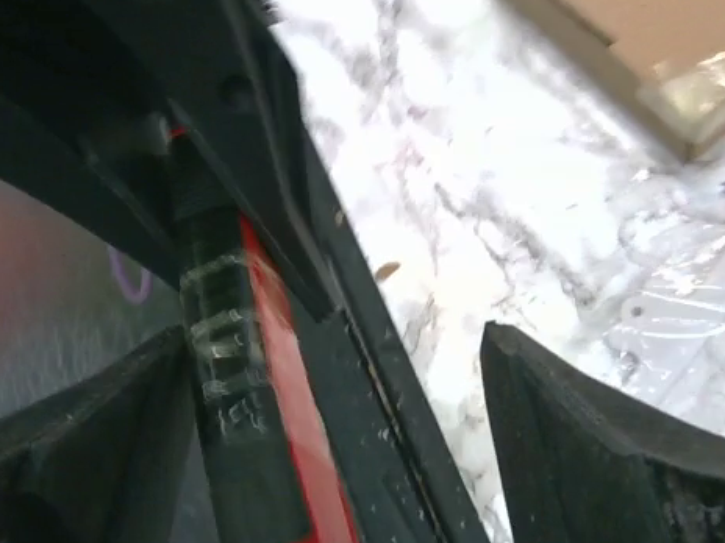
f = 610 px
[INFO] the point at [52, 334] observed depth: 545 mm.
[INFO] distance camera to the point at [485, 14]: 413 mm.
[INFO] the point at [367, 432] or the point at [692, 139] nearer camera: The point at [692, 139].
